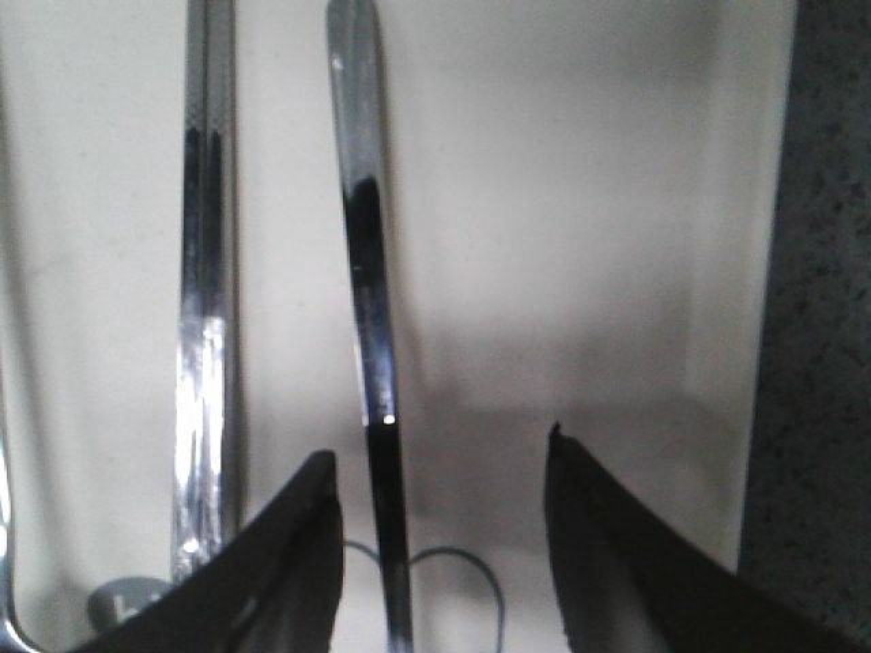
[request] left/right + up/down from the gripper axis to the slim shiny utensil near (x=207, y=397)
[reply] 4.9 centimeters left, 0.6 centimeters up
[request] i need the depth for the slim shiny utensil near (x=207, y=397)
[reply] 13.7 centimeters
